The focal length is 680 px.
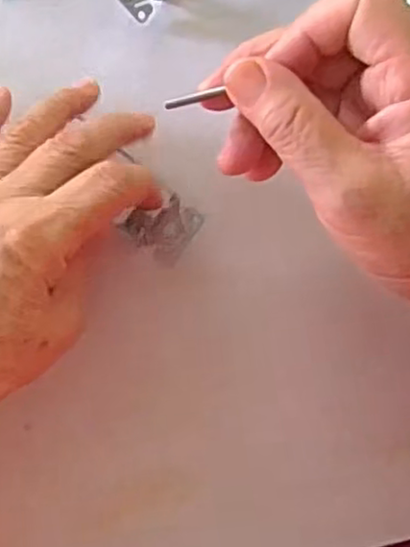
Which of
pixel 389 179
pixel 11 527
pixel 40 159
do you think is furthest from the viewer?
pixel 11 527

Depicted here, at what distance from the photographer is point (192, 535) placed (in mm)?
355

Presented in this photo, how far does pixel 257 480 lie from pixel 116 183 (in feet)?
0.545

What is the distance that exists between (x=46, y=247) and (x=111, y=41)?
0.145 meters

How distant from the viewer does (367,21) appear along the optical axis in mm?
247

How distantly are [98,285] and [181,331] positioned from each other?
0.160 feet

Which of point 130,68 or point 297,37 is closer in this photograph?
point 297,37

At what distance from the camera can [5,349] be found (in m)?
0.279

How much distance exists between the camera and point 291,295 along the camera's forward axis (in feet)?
1.148

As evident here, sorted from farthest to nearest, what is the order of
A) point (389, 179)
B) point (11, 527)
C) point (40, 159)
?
point (11, 527) → point (40, 159) → point (389, 179)

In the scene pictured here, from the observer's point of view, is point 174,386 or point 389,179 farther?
point 174,386

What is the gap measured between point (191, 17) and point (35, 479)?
259 mm

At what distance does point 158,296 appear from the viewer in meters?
0.350

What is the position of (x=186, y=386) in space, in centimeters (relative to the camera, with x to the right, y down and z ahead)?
(-1.0, 5.7, 35.2)

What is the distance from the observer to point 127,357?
351 mm

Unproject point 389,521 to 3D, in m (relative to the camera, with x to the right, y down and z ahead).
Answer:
(0.089, 0.121, 0.354)

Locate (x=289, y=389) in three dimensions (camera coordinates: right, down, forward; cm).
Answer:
(4.2, 5.7, 35.1)

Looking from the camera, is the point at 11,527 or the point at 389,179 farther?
the point at 11,527

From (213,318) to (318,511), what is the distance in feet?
0.350

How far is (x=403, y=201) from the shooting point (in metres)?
0.254

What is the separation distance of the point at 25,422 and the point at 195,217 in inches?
5.36

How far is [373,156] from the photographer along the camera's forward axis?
255mm

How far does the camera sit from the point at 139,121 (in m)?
0.322
